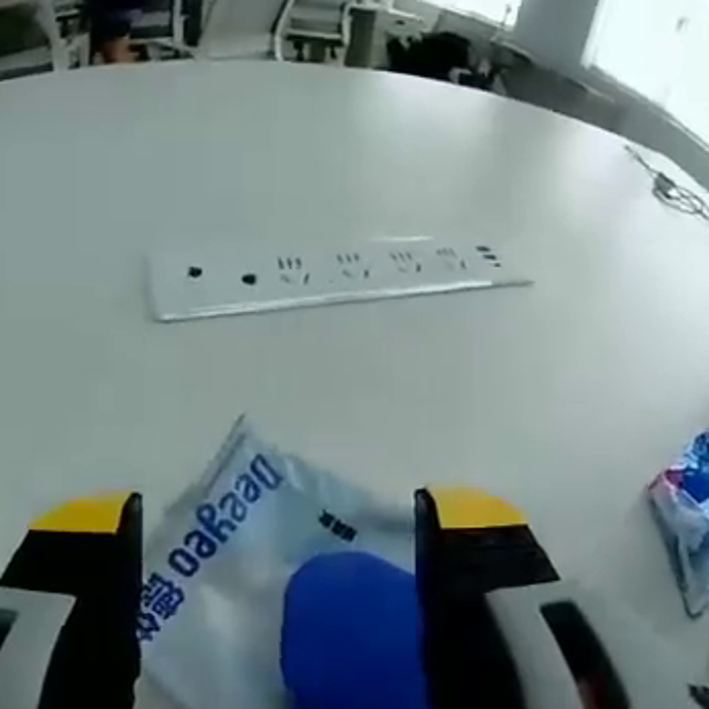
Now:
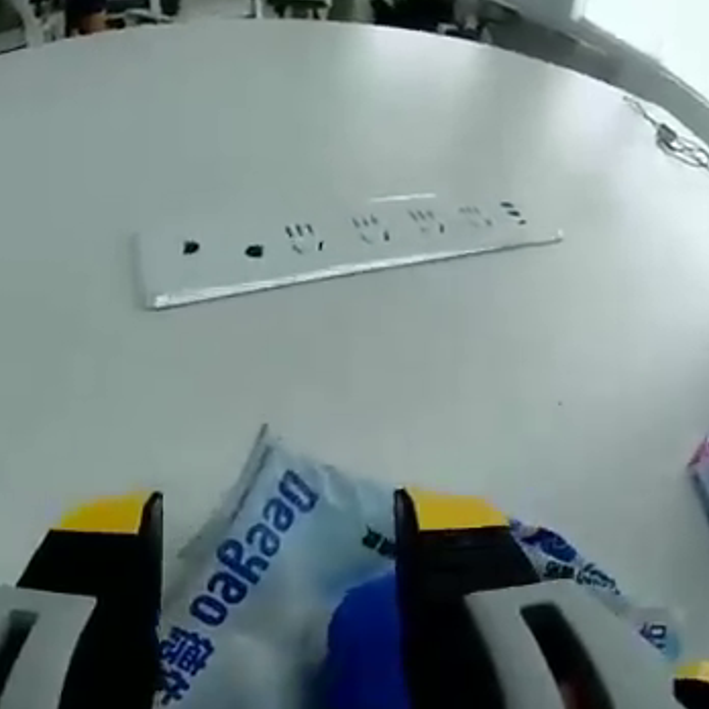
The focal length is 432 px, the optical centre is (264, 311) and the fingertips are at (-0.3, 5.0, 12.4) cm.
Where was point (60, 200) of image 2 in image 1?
[81, 221]
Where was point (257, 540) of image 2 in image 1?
[228, 506]
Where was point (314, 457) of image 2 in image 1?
[282, 447]
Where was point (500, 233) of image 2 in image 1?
[473, 274]
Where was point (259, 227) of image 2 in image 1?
[255, 257]
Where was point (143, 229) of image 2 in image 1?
[153, 250]
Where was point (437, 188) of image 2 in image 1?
[436, 231]
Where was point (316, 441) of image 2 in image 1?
[288, 437]
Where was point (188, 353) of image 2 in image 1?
[187, 359]
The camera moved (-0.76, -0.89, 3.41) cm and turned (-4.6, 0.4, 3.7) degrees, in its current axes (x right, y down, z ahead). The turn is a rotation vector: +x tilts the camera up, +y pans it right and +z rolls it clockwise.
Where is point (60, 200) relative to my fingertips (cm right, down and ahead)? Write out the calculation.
In image 1: (81, 221)
Lens distortion: too large to triangulate
Depth by eye: about 25.1 cm
Right of the camera: about -13.3 cm
Down from the camera: about -7.2 cm
Offset = (right, down, depth) - fingertips = (-13.3, -7.2, 25.1) - (-0.3, 5.0, 12.4) = (-13.0, -12.2, 12.7) cm
Between the fingers? no
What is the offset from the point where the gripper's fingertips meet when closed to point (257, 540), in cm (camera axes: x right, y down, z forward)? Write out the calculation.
In image 1: (228, 506)
Lens distortion: too large to triangulate
Depth by eye: about 11.7 cm
Right of the camera: about -0.2 cm
Down from the camera: about 6.9 cm
Offset = (right, down, depth) - fingertips = (-0.2, 6.9, 11.7) - (-0.3, 5.0, 12.4) = (0.1, 1.9, -0.7) cm
Between the fingers? no
